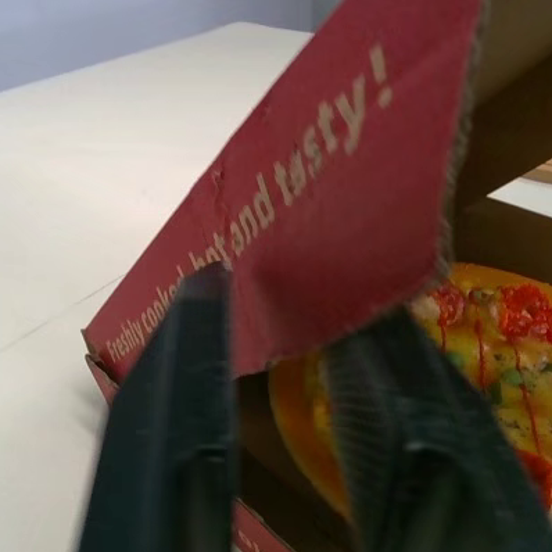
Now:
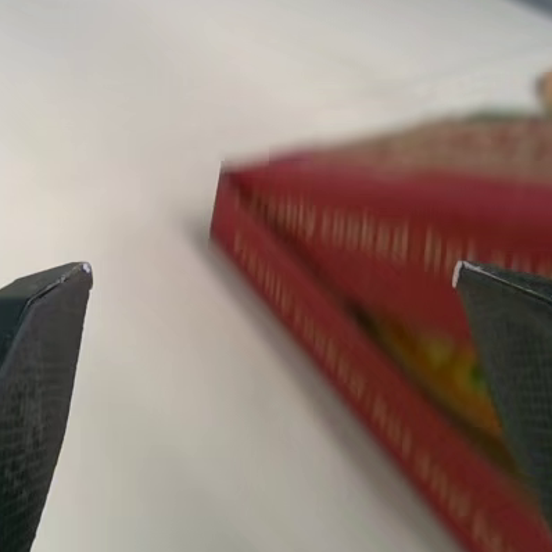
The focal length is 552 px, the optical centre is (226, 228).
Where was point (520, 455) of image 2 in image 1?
on the gripper
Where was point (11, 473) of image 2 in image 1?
on the gripper
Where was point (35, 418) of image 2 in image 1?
on the gripper
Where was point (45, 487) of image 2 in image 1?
on the gripper
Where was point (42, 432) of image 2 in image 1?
on the gripper
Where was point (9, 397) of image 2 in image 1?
on the gripper
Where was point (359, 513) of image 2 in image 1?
out of view
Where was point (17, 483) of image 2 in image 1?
on the gripper
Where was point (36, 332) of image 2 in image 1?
on the gripper
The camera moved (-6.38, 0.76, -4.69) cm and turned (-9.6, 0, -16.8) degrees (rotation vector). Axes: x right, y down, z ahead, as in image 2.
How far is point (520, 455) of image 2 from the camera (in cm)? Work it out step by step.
Same point in image 1: it moves with the camera, so can't triangulate
Depth ≈ 8.3 cm
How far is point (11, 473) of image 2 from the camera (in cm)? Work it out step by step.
Same point in image 1: it moves with the camera, so can't triangulate
Depth ≈ 6.6 cm
